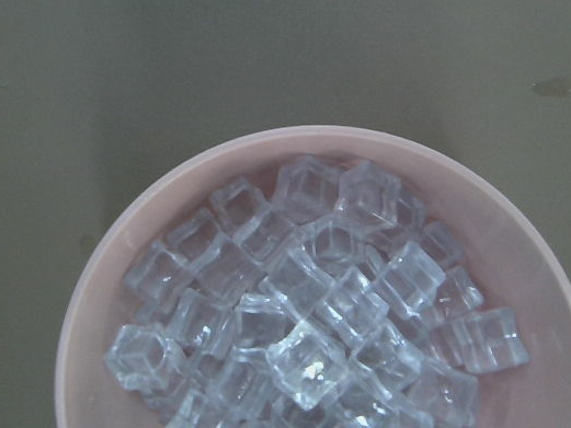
Input: From the ice at [308, 362], how far is the bowl at [549, 392]? In cm, please.
Output: Close to 9.8 cm.
Input: 2 cm of clearance, enough for the ice at [308, 362]?
Output: No
